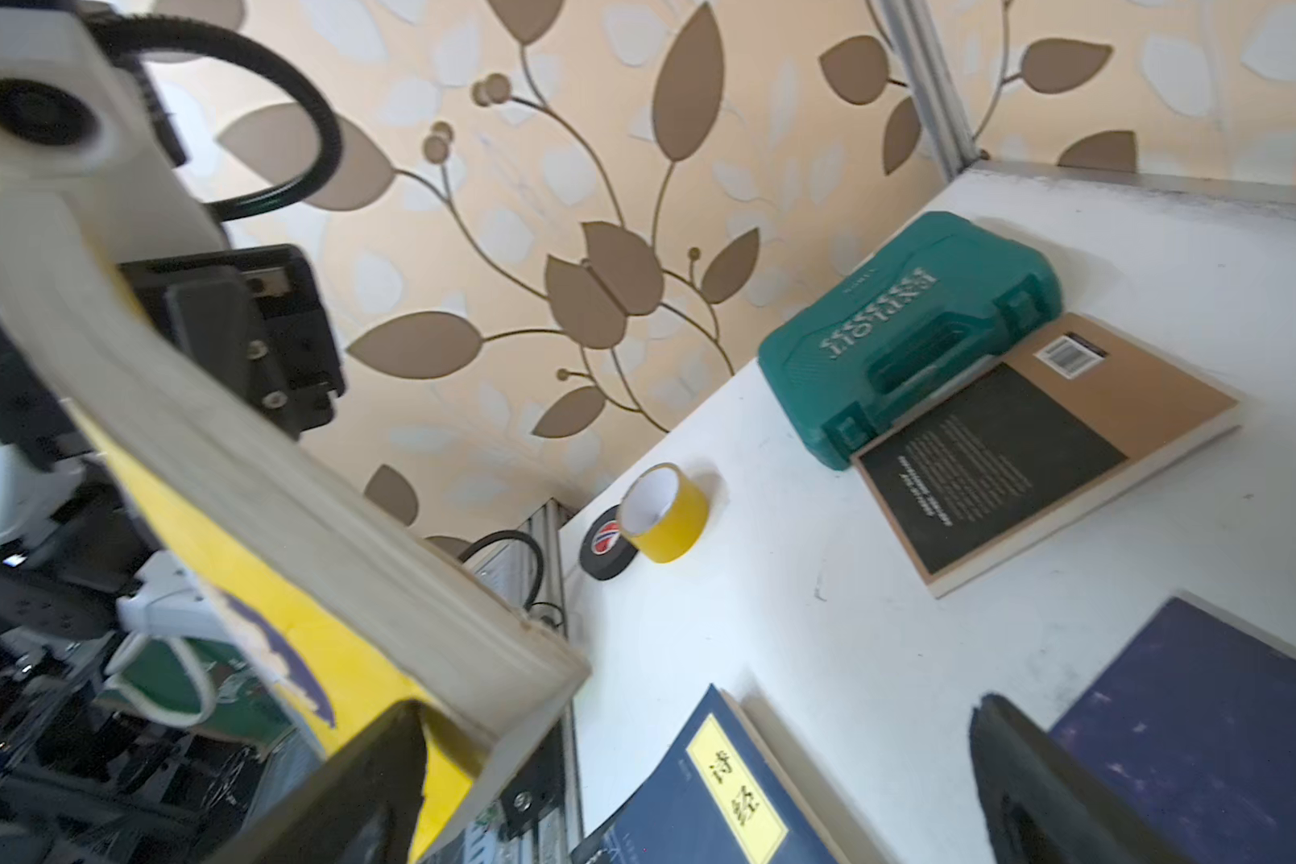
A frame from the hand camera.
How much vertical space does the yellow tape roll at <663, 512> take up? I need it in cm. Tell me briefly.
Its top is 4.5 cm up.

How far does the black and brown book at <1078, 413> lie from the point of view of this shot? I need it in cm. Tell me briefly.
It's about 37.8 cm away.

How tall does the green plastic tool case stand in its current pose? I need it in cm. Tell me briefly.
It's 5.7 cm tall.

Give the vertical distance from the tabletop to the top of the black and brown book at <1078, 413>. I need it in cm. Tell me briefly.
It reaches 1.8 cm.

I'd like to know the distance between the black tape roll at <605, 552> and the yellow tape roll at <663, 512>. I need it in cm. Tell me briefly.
The distance is about 8.5 cm.

